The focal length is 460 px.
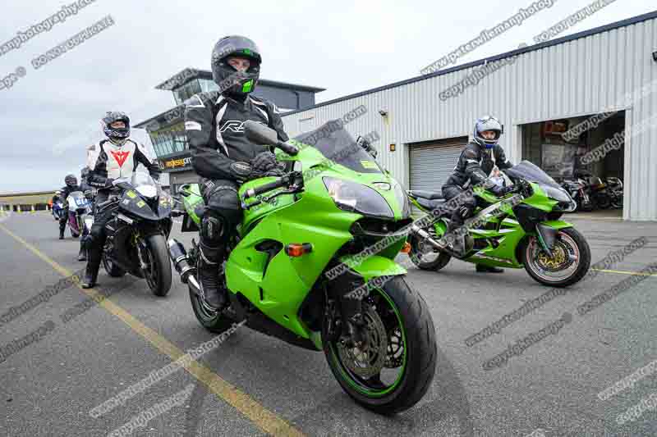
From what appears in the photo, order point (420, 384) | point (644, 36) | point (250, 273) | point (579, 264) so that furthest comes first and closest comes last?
point (644, 36) > point (579, 264) > point (250, 273) > point (420, 384)

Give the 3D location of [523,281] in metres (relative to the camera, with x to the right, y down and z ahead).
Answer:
(2.34, 0.76, 5.50)

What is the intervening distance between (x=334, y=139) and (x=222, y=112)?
4.07 ft

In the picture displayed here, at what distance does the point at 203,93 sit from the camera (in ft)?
11.2

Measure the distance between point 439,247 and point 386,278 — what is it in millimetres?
3645

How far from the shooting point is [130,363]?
10.5 ft

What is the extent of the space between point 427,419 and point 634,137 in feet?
44.4

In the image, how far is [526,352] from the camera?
3174mm

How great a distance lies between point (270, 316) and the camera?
107 inches

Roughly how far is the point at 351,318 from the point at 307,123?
76.8 feet

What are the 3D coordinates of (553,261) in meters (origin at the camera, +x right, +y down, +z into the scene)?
(2.49, 0.48, 5.07)

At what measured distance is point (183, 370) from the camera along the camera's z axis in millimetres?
3033

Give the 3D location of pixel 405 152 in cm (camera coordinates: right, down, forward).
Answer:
(325, -282, 1944)

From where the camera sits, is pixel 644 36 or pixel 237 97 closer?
pixel 237 97

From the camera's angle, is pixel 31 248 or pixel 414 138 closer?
pixel 31 248

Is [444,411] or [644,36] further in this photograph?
[644,36]

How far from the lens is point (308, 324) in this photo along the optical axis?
8.66 feet

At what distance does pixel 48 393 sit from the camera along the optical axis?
2746mm

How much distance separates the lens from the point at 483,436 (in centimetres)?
212

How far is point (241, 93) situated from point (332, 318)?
1892 millimetres

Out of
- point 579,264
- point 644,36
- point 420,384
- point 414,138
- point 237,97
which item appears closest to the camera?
point 420,384

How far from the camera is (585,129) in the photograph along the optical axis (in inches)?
763

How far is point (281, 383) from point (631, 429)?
1.82m
